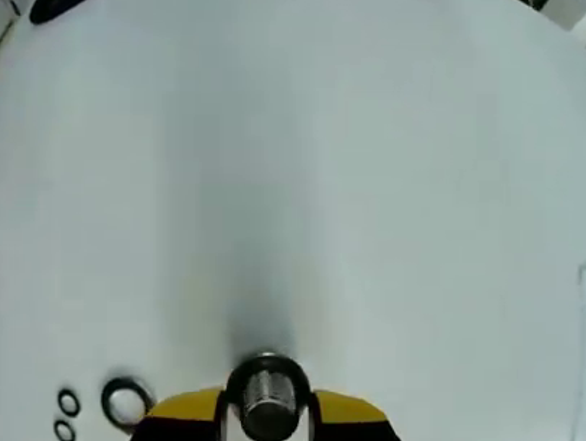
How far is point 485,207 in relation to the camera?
0.605 ft

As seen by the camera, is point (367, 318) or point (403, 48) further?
point (403, 48)

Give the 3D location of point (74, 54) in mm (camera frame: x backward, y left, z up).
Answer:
(-190, 184, 157)

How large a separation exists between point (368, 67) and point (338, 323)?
0.589 ft

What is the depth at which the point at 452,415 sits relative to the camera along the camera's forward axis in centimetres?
14.3

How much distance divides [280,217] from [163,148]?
83 millimetres

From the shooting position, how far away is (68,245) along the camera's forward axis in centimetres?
14.8

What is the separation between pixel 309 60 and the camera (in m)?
0.201

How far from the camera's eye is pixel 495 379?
15.2 cm

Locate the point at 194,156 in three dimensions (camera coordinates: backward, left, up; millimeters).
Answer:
(-170, 57, 38)

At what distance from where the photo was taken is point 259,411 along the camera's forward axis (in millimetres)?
82

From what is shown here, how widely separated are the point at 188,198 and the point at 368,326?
0.121 meters

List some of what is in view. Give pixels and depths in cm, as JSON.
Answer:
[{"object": "bolt", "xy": [270, 399], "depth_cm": 8.6}]

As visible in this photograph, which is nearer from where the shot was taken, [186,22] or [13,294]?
[13,294]

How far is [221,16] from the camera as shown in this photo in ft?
0.686

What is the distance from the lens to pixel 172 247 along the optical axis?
15.4 centimetres

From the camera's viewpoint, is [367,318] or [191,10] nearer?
[367,318]

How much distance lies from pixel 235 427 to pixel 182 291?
0.079 m
